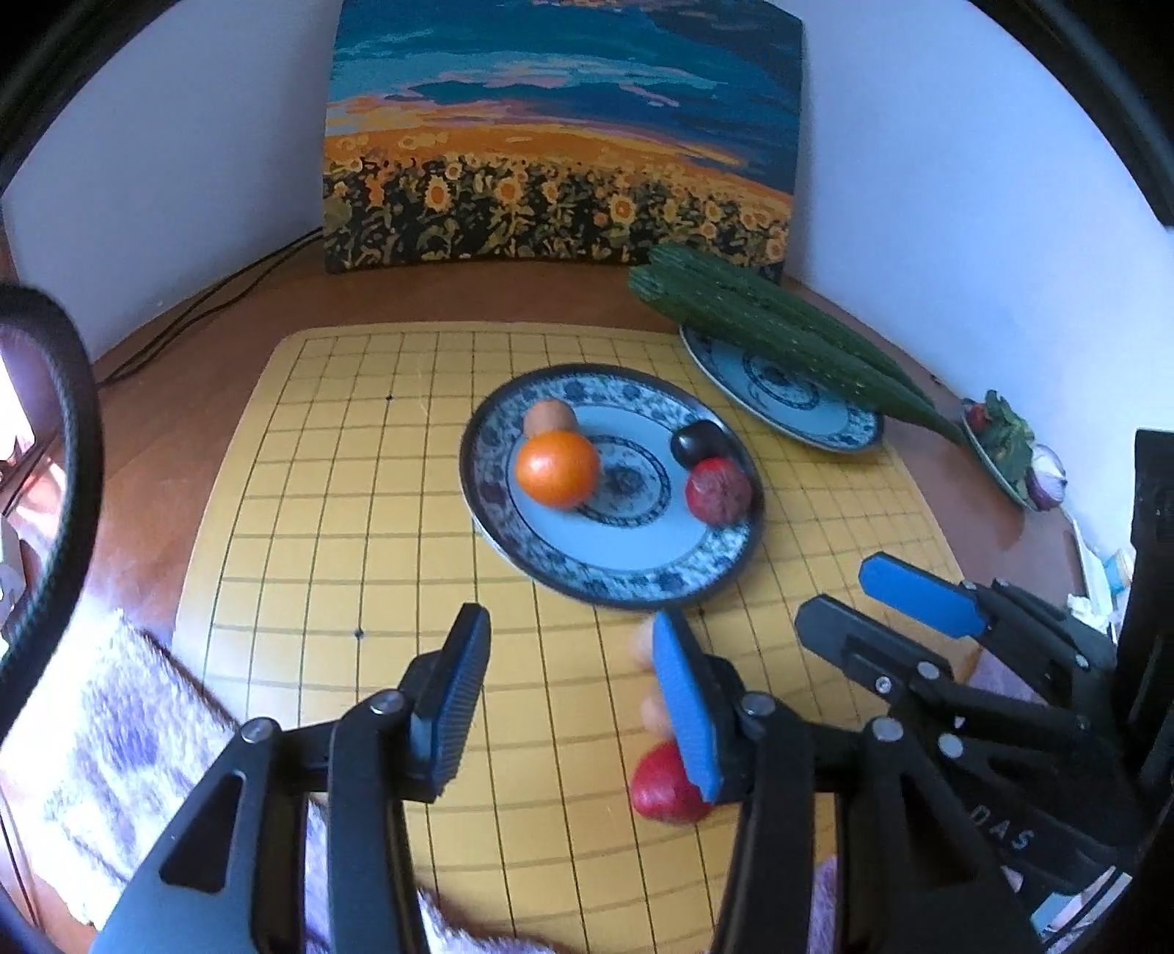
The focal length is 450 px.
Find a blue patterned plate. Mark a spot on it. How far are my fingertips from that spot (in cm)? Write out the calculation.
Where the fingertips would meet: pixel (567, 618), depth ≈ 13.1 cm
Blue patterned plate: pixel (587, 573), depth ≈ 18.0 cm
Ahead = object depth - fingertip depth = 18.0 - 13.1 = 4.9 cm
Right of the fingertips ≈ 0.8 cm
Down from the fingertips ≈ -0.6 cm
Total distance = sqrt(ahead^2 + right^2 + down^2) = sqrt(4.9^2 + 0.8^2 + (-0.6)^2) = 5.0 cm
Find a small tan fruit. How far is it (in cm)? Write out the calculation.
Position in the image: (548, 417)
Edges: (523, 420), (574, 413)
Size in the image = sqrt((574 - 523)^2 + (420 - 413)^2) = 51 px
Actual size ≈ 2.4 cm
Distance from the camera = focal length * actual size / size in the image = 450 * 2.4 / 51 = 21.2 cm
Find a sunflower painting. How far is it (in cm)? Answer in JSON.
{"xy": [558, 147], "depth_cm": 31.1}
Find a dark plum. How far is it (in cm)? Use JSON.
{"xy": [698, 442], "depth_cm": 21.3}
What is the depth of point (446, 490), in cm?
20.2
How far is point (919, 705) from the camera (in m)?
0.08
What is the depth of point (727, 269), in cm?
29.6
